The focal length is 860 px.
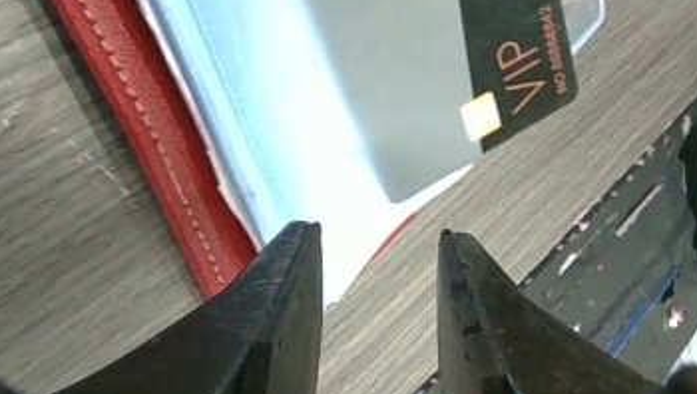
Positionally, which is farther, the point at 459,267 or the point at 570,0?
the point at 570,0

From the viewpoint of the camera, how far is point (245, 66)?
0.518 feet

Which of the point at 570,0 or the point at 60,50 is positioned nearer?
the point at 60,50

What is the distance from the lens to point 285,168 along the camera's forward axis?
172mm

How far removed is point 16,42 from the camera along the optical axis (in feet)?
0.443

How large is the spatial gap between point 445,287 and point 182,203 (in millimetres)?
60

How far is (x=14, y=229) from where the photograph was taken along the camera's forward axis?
14.2 cm

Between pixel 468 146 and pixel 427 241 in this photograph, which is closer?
pixel 468 146

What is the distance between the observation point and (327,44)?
0.561 ft

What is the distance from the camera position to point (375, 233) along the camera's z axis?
7.92 inches

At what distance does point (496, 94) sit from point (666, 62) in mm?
151

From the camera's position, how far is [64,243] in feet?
0.488

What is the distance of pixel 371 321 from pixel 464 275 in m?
0.102

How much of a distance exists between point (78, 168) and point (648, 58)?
222mm

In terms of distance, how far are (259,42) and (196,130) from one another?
0.066 feet

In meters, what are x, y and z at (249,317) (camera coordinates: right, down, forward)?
(-0.011, 0.014, 0.102)

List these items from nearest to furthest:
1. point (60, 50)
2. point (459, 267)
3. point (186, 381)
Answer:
point (186, 381)
point (459, 267)
point (60, 50)

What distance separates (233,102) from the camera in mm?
157

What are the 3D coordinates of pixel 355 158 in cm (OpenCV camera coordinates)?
(0.2, -0.9, 18.6)

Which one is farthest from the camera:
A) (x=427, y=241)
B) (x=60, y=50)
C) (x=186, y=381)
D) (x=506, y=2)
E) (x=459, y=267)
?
(x=427, y=241)

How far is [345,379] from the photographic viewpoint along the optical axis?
212mm

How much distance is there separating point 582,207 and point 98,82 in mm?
190

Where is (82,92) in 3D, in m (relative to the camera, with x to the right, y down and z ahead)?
(-0.044, -0.018, 0.145)
